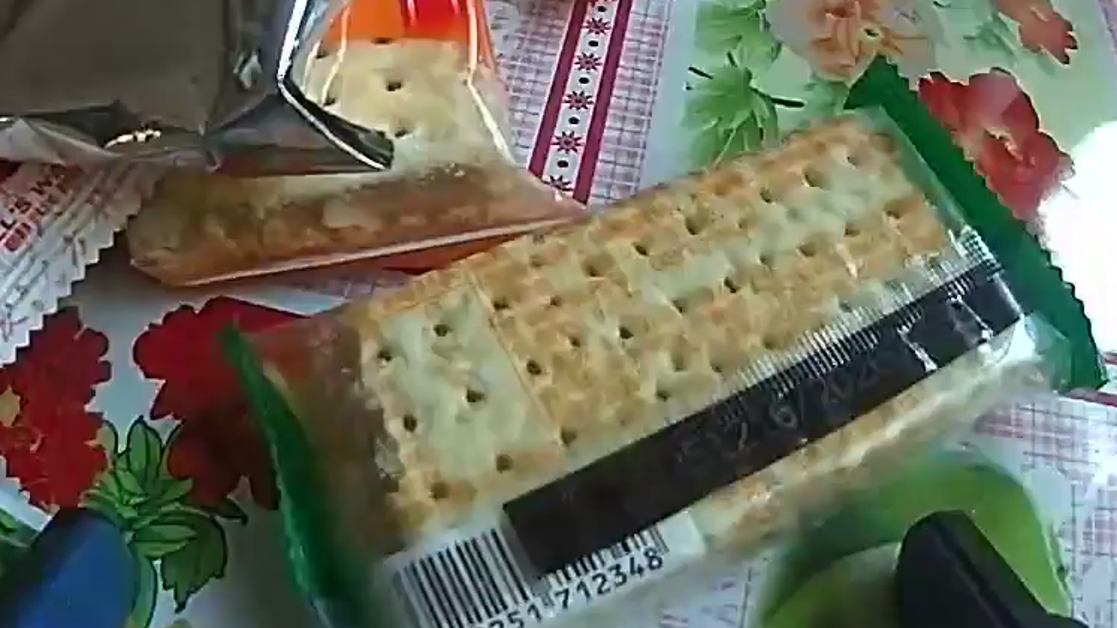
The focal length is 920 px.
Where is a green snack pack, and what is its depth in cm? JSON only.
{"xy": [533, 440], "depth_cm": 9.8}
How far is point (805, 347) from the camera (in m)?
0.103
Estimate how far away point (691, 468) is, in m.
0.096
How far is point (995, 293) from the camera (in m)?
0.106
